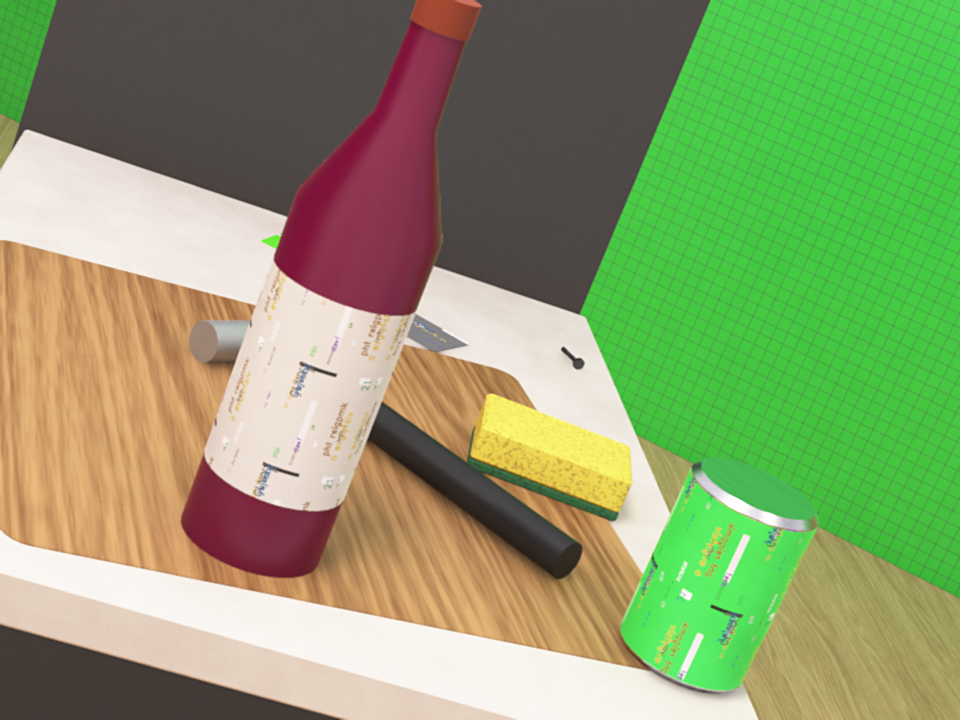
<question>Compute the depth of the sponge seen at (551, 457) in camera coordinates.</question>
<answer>About 114.0 centimetres from the camera.</answer>
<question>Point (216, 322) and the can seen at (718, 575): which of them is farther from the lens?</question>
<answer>That's point (216, 322).</answer>
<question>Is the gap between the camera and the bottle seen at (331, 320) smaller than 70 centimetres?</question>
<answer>no</answer>
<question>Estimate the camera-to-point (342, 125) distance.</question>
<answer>About 156.0 centimetres.</answer>
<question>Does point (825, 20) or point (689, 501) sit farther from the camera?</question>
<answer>The more distant is point (825, 20).</answer>
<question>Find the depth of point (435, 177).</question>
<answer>That's 87.0 centimetres.</answer>
